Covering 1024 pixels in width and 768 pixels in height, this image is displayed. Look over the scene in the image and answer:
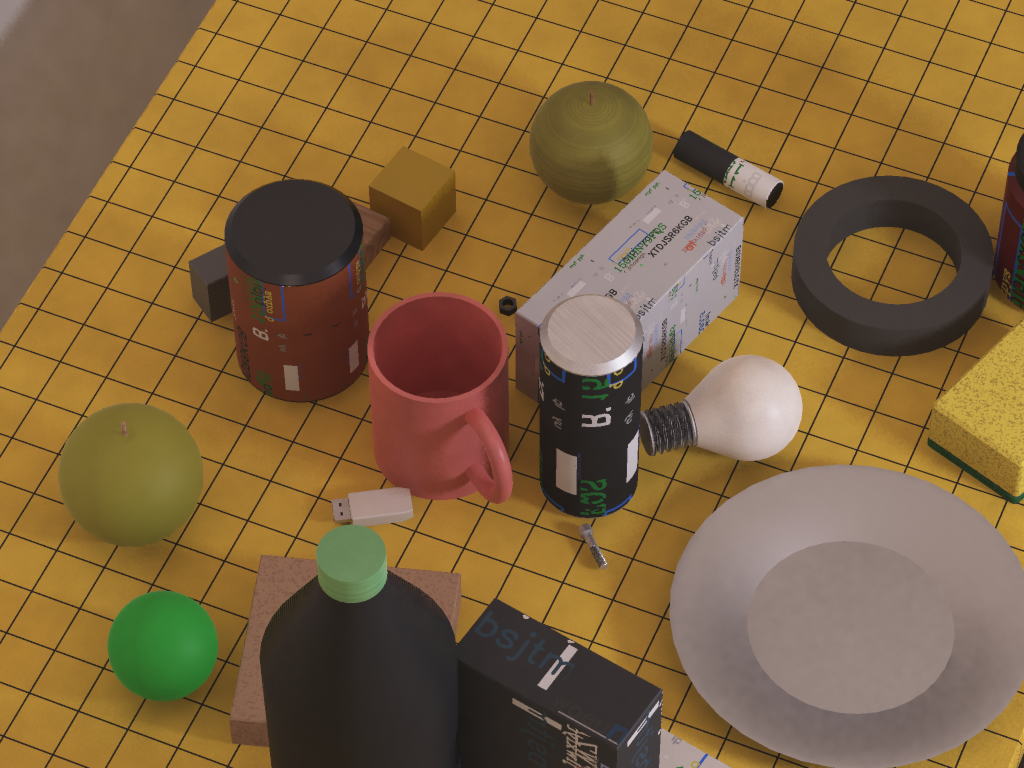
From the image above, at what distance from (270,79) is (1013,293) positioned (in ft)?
1.50

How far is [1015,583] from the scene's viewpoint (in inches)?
74.58

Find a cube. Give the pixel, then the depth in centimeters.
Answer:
(414,197), 203.2 centimeters

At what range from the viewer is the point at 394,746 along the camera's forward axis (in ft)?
5.24

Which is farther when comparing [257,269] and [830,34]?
[830,34]

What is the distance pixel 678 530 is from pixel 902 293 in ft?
0.68

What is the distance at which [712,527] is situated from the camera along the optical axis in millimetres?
1917

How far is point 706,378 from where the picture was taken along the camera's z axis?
1.94 meters

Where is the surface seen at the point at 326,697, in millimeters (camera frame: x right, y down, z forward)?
(-81, 137, 1579)

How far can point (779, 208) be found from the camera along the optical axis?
207.2 cm

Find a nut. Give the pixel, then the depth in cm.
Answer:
(507, 302), 202.9 cm

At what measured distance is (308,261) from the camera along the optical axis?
75.11 inches

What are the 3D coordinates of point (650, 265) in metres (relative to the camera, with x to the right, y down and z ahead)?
(0.075, -0.064, 1.958)

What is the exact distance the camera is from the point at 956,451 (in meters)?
1.95

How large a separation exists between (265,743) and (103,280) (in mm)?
326

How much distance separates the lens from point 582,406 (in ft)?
6.09

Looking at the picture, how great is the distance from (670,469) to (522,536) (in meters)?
0.09

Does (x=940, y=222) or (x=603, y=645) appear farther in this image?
(x=940, y=222)
